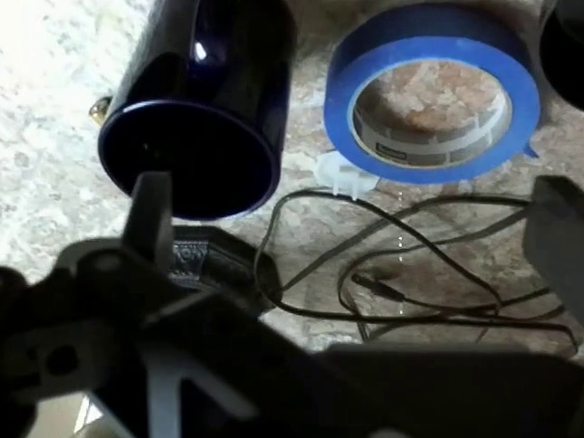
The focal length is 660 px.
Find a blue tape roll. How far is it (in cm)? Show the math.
Position in the image: (420, 33)
Endpoints: (326, 94), (538, 94)
Apparent size = 538 − 326 = 212 px
Real size ≈ 10.2 cm
Distance from the camera = focal length × real size / apparent size = 660 × 10.2 / 212 = 31.8 cm
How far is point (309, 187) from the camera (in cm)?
44.1
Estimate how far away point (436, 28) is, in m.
0.312
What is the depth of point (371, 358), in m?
0.094
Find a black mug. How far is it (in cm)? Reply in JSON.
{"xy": [215, 43], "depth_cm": 26.5}
